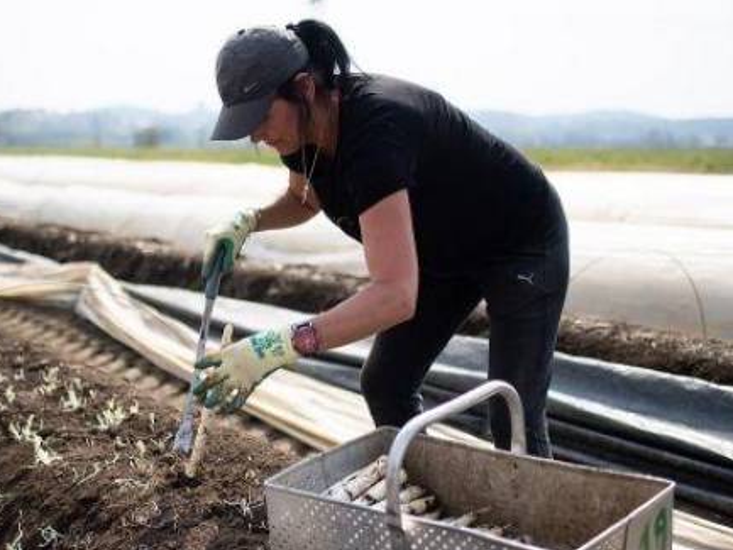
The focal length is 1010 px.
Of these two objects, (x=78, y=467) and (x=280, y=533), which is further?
(x=78, y=467)

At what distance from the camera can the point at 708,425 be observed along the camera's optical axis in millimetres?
4138

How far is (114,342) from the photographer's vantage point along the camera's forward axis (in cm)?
618

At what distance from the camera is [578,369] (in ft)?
15.2

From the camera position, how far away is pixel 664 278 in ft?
18.8

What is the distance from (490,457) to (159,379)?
320cm

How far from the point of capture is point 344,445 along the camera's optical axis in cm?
264

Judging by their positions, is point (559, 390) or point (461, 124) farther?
point (559, 390)

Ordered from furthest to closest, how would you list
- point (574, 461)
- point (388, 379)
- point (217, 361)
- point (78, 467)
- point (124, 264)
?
1. point (124, 264)
2. point (574, 461)
3. point (78, 467)
4. point (388, 379)
5. point (217, 361)

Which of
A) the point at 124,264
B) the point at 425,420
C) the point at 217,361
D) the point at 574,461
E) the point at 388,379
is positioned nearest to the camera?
the point at 425,420

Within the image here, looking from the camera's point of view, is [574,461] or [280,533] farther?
[574,461]

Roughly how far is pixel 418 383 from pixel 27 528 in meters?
1.45

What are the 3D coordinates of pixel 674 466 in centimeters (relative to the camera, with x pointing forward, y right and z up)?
(394, 119, -74)

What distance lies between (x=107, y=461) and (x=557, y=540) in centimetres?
181

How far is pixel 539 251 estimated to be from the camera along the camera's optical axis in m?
2.78

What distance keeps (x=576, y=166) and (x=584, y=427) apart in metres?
23.6

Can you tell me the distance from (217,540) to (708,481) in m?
1.97

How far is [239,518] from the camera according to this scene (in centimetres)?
299

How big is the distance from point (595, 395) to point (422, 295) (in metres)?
1.88

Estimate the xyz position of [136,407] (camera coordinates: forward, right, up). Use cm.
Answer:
(419, -97, -56)

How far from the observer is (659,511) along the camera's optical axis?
2117 mm

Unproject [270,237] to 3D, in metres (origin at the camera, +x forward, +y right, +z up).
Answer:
(8.44, -0.81, 0.31)

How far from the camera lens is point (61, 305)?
7.06 m
